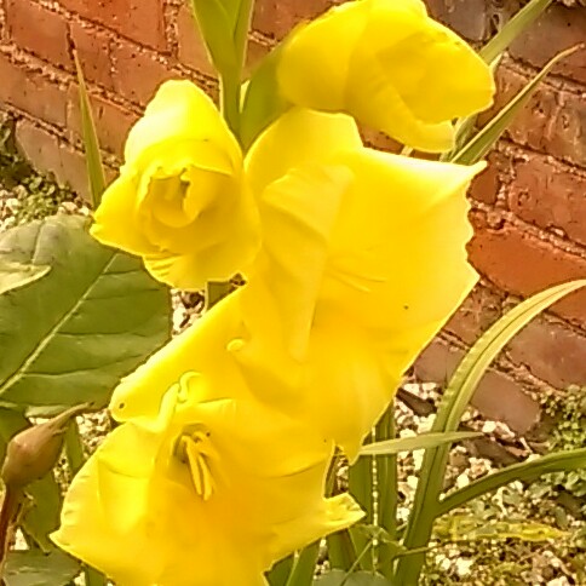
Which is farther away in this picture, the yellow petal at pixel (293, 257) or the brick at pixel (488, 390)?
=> The brick
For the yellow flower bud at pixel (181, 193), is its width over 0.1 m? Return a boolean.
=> False
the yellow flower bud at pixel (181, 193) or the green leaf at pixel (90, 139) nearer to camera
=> The yellow flower bud
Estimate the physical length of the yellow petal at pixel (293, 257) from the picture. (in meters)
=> 0.071 m
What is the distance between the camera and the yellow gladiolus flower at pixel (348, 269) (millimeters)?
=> 839 mm
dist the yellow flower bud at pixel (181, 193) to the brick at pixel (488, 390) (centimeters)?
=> 180.8 cm
